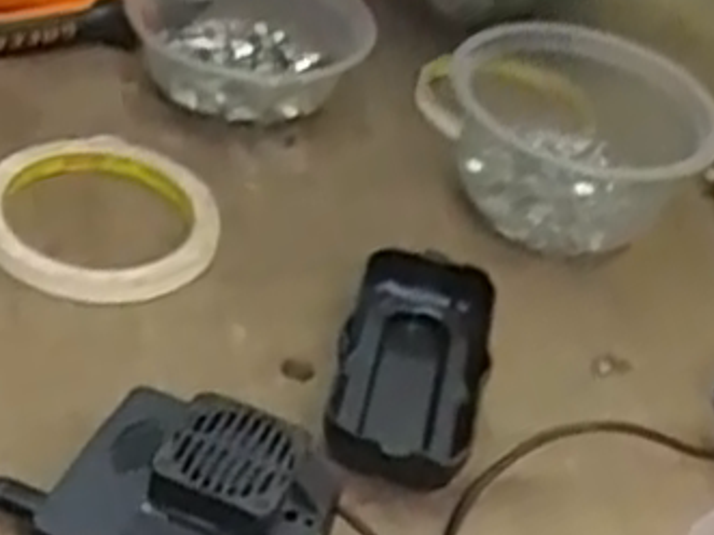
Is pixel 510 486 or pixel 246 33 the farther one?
pixel 246 33

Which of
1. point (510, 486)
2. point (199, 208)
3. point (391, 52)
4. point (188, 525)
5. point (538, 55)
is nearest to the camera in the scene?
point (188, 525)

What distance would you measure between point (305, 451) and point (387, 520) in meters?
0.06

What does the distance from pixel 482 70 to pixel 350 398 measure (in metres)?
0.20

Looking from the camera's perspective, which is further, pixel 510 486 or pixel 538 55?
pixel 538 55

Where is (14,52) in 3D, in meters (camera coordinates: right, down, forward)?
(-0.160, -0.100, 0.646)

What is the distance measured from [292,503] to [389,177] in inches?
9.88

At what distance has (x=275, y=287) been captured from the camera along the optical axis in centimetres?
55.8

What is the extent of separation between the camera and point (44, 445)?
49.0cm

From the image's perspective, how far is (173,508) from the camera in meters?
0.43

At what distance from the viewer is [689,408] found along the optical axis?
1.854ft

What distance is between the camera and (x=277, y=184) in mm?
618

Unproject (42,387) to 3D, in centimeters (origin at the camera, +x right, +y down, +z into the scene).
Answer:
(-11.4, 4.3, 50.4)

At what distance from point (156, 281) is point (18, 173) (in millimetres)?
81

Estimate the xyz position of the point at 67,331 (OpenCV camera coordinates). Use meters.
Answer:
(-0.108, 0.024, 0.523)

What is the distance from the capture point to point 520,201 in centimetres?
62.7

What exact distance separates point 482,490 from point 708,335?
0.14 meters

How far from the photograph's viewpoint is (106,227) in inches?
22.56

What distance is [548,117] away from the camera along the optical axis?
2.163 ft

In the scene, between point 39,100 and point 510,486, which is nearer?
point 510,486

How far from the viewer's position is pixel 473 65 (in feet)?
2.06

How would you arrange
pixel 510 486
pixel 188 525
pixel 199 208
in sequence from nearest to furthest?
1. pixel 188 525
2. pixel 510 486
3. pixel 199 208

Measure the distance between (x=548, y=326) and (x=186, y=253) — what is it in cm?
14.7
